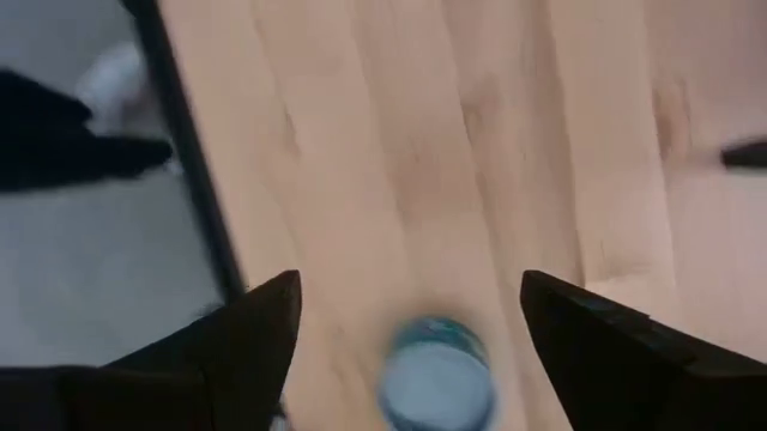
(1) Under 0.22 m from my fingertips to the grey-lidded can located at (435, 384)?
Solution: yes
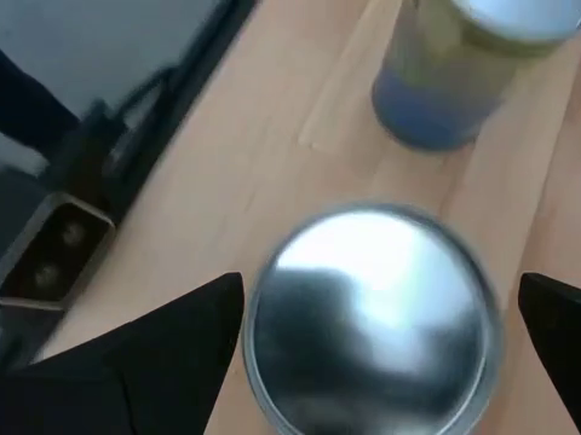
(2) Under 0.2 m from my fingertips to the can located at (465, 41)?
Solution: yes
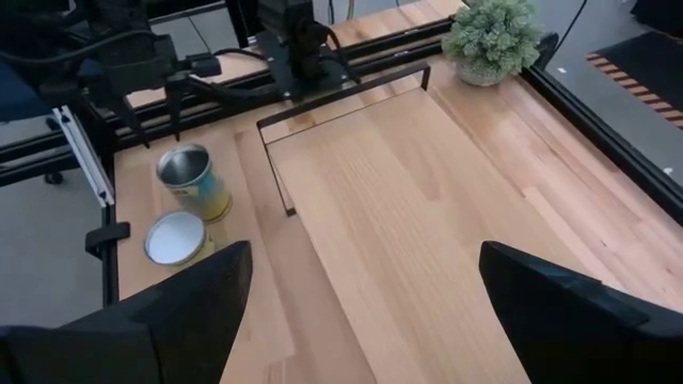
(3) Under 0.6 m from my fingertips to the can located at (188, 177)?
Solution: yes
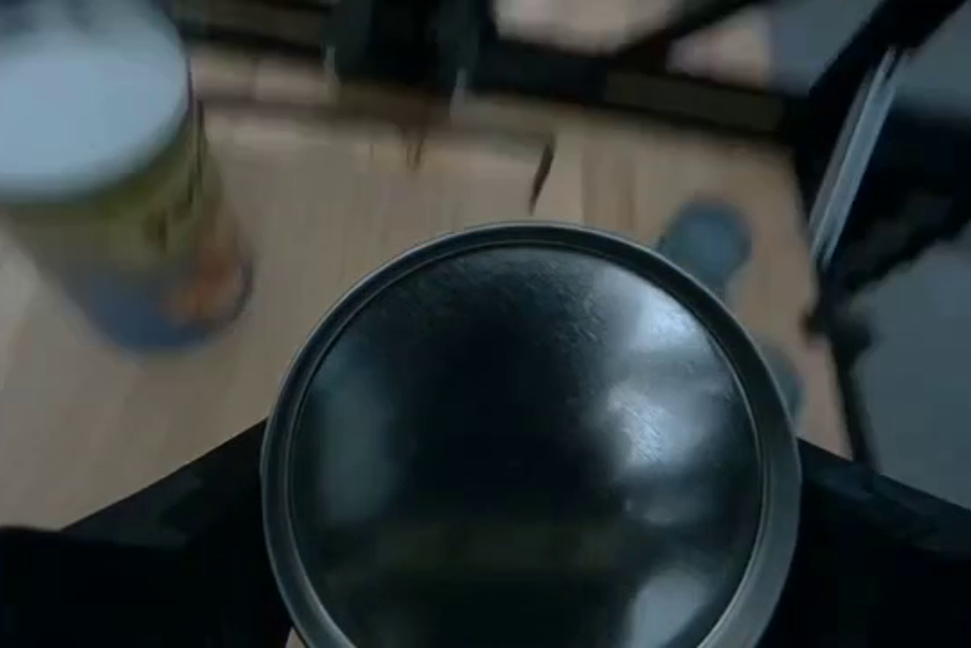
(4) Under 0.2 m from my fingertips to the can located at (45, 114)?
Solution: yes
